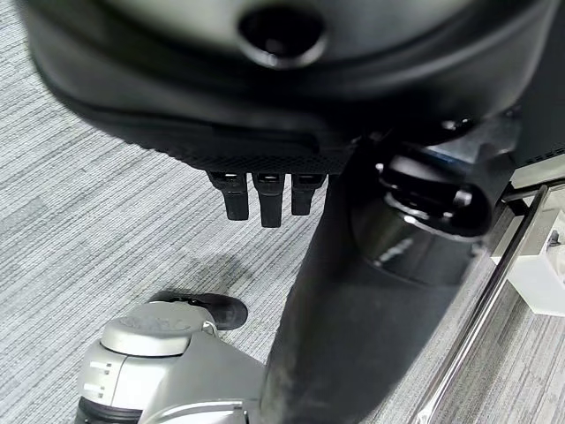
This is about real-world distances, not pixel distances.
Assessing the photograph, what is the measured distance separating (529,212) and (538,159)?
5.58 inches

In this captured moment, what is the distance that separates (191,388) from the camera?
17.2cm

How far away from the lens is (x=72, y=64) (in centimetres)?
4.7

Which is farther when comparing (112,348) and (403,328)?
(112,348)

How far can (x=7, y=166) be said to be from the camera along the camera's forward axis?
0.49 meters

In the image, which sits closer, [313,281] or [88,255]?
[313,281]

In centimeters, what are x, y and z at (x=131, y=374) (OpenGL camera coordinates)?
(-13.1, -12.1, -21.3)

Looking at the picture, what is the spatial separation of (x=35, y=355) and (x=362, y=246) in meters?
0.66

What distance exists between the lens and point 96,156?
0.54 metres

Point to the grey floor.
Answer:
(80, 222)

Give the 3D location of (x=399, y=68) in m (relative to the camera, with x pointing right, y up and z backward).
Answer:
(0.019, 0.028, -0.048)

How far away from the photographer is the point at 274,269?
2.083ft

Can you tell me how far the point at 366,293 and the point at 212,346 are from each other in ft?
0.66

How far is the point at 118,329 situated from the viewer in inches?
9.30

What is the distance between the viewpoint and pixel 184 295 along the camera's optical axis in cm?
55.7

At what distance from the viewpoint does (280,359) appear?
10.1 cm

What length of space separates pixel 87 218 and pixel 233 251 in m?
0.29

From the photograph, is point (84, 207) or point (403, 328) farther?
point (84, 207)
